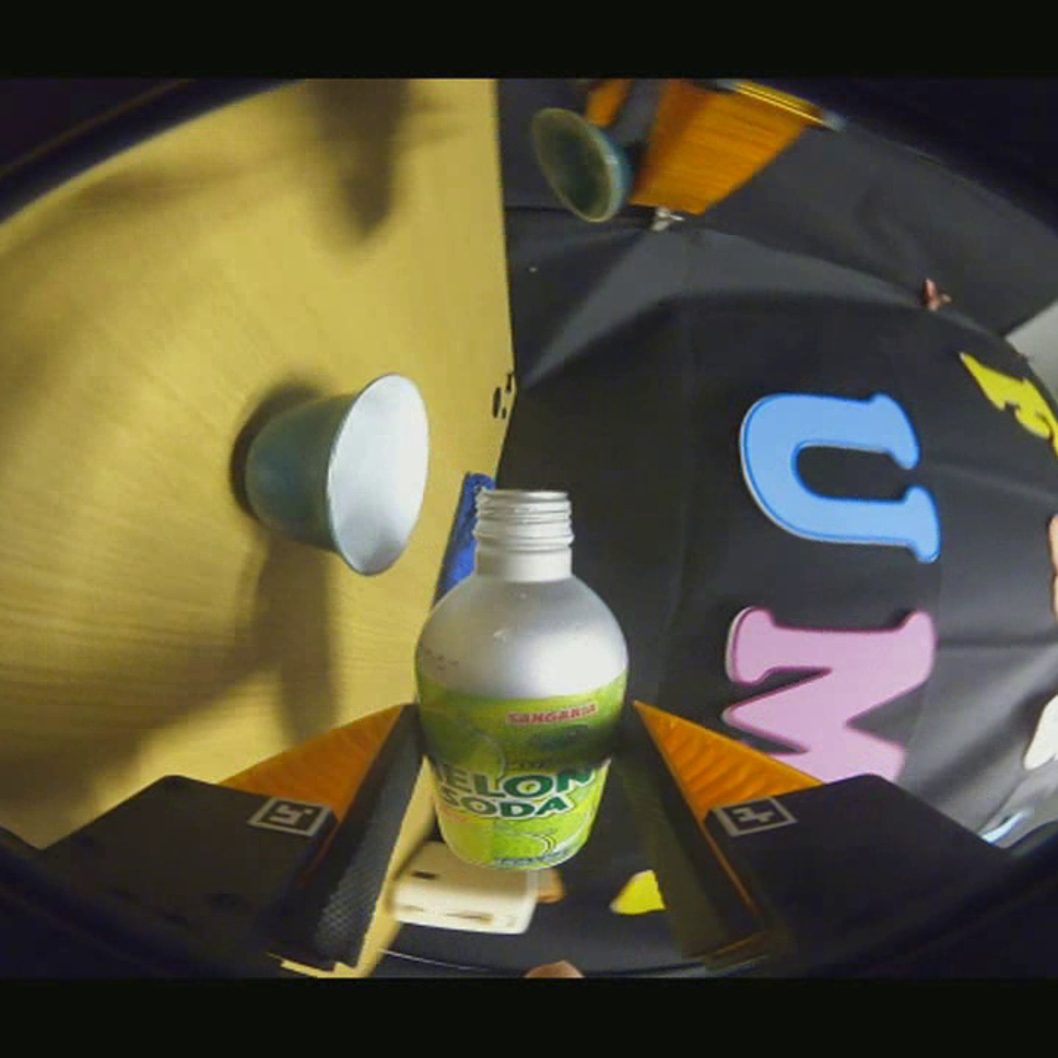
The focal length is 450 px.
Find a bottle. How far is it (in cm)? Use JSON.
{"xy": [520, 663], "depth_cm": 11.0}
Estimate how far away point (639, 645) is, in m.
0.55
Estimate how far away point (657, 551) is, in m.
0.58
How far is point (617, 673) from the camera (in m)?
0.12
